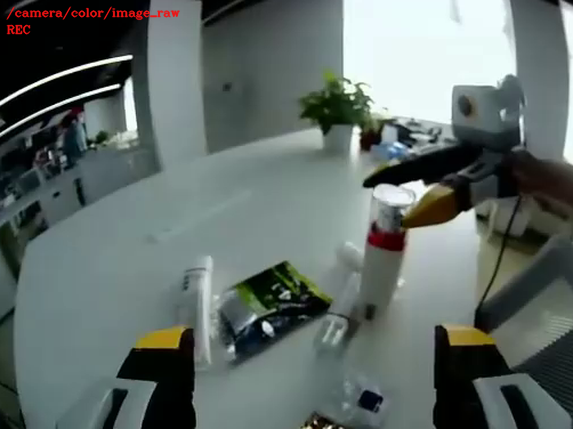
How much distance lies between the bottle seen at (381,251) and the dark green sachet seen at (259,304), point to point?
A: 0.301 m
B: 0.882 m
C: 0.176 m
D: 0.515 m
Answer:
C
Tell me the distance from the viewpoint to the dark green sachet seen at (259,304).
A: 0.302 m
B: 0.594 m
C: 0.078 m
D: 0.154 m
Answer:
A
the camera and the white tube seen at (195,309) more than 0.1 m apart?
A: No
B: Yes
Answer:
B
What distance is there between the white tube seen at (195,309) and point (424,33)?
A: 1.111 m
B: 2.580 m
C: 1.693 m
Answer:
B
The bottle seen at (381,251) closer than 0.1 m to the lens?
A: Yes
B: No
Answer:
B
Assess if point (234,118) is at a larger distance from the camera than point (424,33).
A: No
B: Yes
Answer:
B
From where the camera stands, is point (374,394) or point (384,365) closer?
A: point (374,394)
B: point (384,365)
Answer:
A
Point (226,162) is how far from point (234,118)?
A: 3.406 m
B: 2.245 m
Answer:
B
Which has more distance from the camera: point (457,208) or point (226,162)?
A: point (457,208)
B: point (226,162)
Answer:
B
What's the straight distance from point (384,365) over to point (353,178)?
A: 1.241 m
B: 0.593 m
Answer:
B
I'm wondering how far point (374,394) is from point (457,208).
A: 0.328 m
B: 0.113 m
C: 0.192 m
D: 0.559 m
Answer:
C
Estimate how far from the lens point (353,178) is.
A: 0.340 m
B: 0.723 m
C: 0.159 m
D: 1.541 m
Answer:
B
